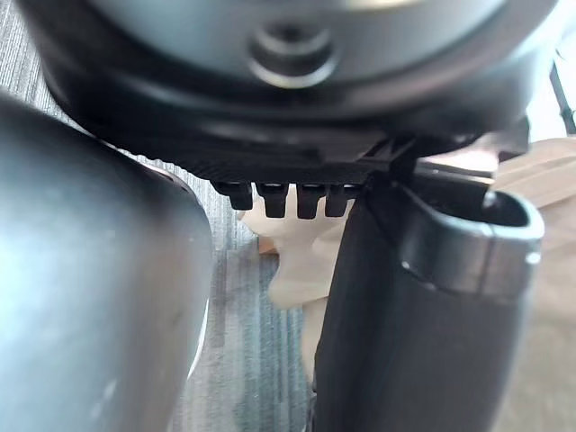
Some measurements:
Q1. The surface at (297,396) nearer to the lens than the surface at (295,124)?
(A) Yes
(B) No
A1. B

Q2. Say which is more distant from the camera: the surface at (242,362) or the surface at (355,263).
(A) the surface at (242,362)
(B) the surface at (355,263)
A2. A

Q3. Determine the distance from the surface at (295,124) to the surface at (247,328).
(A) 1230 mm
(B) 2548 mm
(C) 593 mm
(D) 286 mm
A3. C

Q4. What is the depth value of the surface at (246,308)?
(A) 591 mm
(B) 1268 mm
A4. A

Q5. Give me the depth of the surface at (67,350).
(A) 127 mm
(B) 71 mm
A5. B

